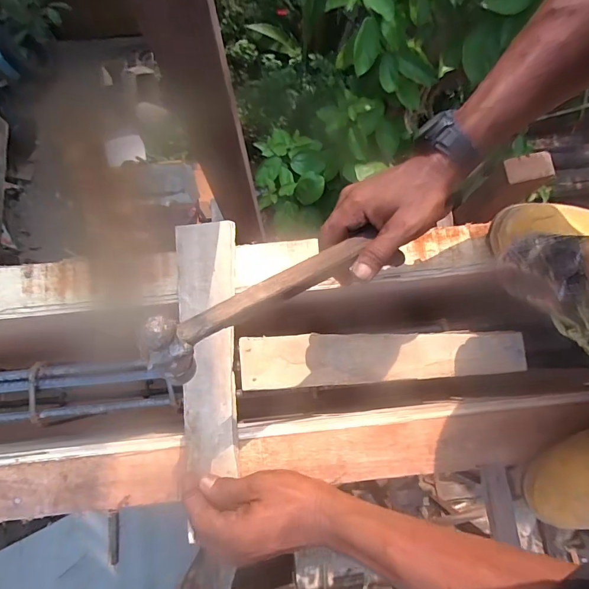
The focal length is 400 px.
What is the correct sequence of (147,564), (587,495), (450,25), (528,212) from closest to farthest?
(587,495) < (528,212) < (450,25) < (147,564)

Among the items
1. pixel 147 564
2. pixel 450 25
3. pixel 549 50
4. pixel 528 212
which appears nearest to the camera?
pixel 549 50

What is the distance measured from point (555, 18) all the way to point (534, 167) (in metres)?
0.420

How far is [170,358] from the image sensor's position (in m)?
0.295

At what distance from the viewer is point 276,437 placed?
44.3cm

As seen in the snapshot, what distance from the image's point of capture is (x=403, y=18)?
114.6 cm

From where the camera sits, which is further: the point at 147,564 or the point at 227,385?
the point at 147,564

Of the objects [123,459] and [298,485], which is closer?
[298,485]

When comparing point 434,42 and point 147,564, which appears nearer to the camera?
point 434,42

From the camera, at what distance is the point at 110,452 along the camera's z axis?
438mm

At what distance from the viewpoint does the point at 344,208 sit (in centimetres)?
35.8

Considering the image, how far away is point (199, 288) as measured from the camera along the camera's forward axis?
0.454 metres

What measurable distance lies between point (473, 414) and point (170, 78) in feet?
3.611

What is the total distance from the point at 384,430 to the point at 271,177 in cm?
114.5

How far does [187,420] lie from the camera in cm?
42.8

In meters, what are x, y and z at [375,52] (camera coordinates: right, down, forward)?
(0.226, -0.677, 1.118)

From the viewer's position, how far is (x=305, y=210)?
4.905 ft

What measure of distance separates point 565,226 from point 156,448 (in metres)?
0.528

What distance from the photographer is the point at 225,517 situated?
343 mm

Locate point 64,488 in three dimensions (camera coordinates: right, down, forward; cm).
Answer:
(-24.8, 20.9, 42.9)

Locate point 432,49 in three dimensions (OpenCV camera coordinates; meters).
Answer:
(0.406, -0.719, 1.173)

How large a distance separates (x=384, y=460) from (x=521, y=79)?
15.03 inches
